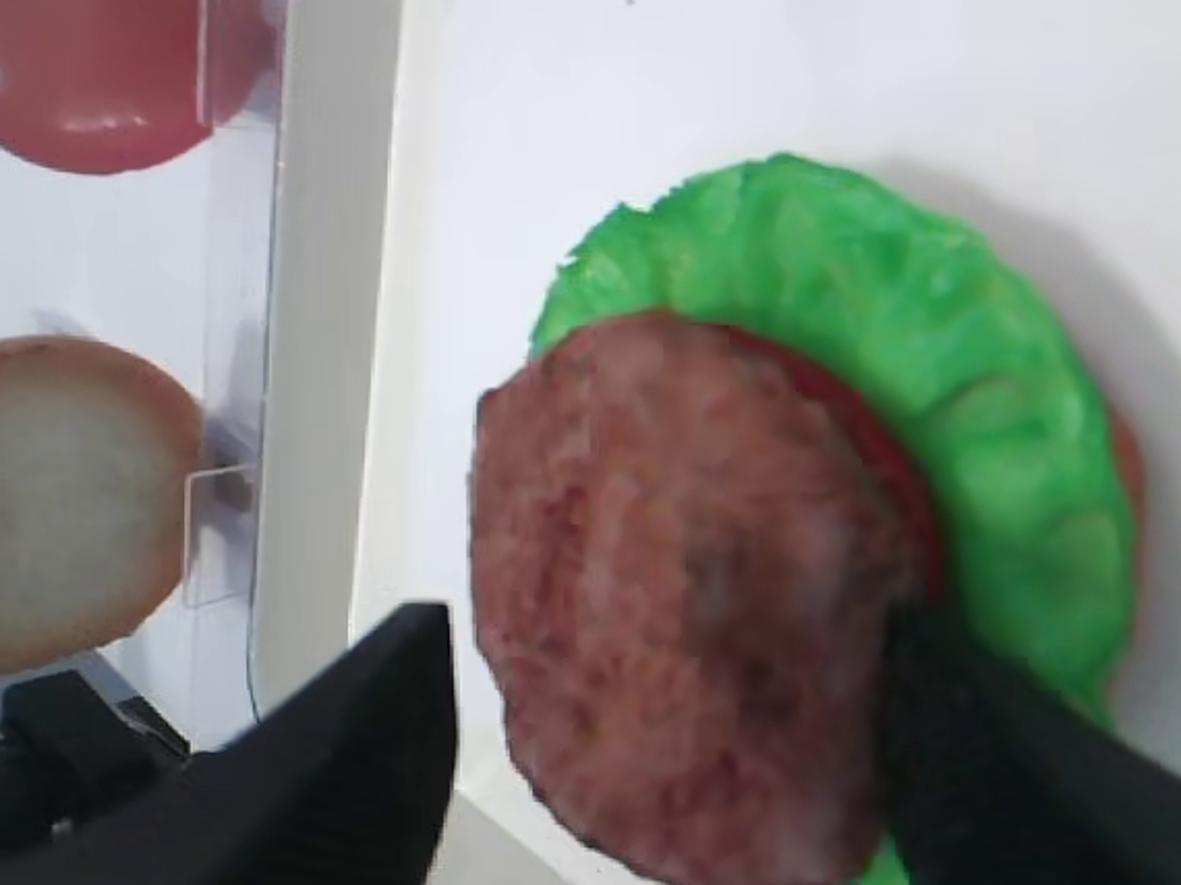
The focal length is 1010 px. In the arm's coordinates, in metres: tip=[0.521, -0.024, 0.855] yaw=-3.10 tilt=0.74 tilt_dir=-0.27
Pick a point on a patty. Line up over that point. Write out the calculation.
Patty: pixel (693, 562)
Spot straight below the gripper: (711, 646)
Offset right in the picture ≈ -0.004 m
Offset up in the picture ≈ 0.010 m
Picture right, in the arm's axes = (cos(yaw), sin(yaw)) = (cos(-3.10), sin(-3.10)) = (-0.999, -0.042)
Picture up, in the arm's axes = (-sin(yaw), cos(yaw)) = (0.042, -0.999)
Move = offset right × picture right + offset up × picture up = -0.004 × (-0.999, -0.042) + 0.010 × (0.042, -0.999) = (0.004, -0.010) m
Goal = tip + move = (0.521, -0.024) + (0.004, -0.010) = (0.525, -0.034) m
Distance to move = √(0.004² + (-0.010)²) = 0.011 m
Already lined up (within 0.02 m)? 0.011 < 0.02, so yes
